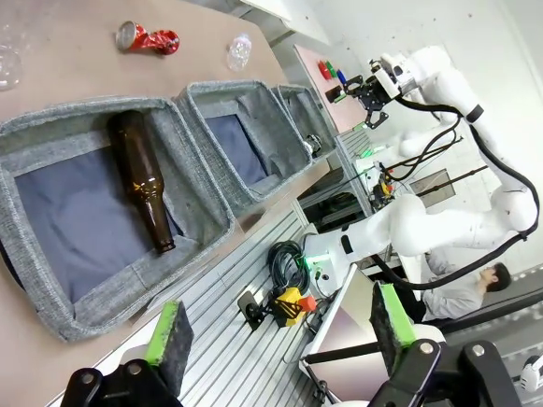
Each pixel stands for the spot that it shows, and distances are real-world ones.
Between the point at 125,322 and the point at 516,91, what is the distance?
3.757 metres

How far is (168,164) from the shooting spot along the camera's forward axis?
19.09 inches

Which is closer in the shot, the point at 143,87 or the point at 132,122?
the point at 132,122

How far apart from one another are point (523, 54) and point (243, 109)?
11.107 ft

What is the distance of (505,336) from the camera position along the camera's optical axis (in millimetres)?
2572

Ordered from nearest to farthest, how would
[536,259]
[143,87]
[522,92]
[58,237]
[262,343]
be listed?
[58,237] < [143,87] < [262,343] < [522,92] < [536,259]

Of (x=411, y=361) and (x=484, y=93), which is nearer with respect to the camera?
(x=411, y=361)

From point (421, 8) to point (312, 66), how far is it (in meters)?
1.928

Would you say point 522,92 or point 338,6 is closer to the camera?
point 522,92

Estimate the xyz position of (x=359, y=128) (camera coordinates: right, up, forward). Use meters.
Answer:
(0.689, 0.592, 2.561)

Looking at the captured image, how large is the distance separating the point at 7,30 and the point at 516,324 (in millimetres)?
3894

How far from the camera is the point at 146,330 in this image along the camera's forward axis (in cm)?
52.7

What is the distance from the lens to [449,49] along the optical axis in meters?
2.878

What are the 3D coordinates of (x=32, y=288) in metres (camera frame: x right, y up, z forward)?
(-0.220, -0.077, 0.250)

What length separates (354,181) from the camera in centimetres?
199.3

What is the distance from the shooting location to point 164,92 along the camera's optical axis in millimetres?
579

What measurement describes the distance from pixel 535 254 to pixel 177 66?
4148mm

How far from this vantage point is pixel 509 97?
8.975ft

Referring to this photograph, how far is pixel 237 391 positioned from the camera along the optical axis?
0.636 m

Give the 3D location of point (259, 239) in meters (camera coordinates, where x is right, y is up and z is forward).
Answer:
(-0.033, -0.097, 0.911)

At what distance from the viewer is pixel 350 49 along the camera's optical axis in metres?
3.318

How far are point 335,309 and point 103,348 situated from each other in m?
0.804

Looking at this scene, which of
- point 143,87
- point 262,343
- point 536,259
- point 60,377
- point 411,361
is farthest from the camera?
point 536,259
